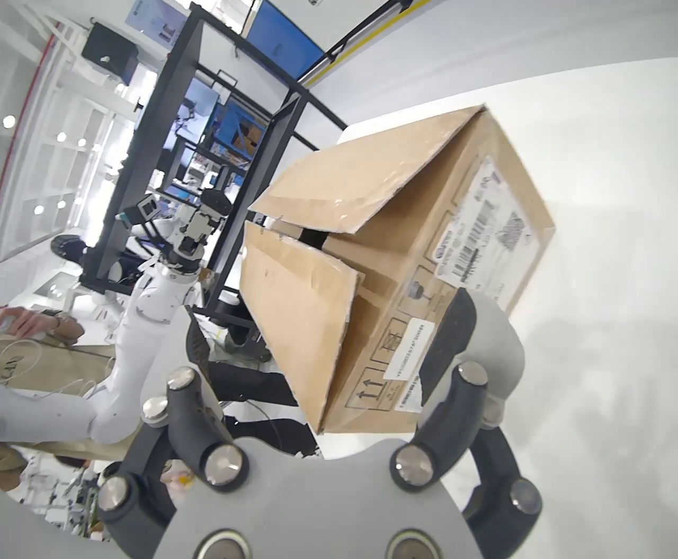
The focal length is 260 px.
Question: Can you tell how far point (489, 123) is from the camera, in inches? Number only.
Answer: 6.0

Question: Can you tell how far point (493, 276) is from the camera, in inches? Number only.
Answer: 8.5

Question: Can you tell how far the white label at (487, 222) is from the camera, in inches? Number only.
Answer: 7.3

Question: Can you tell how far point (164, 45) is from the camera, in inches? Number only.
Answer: 114.4

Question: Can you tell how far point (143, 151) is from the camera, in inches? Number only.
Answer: 26.7

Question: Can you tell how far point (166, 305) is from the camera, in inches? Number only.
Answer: 19.7

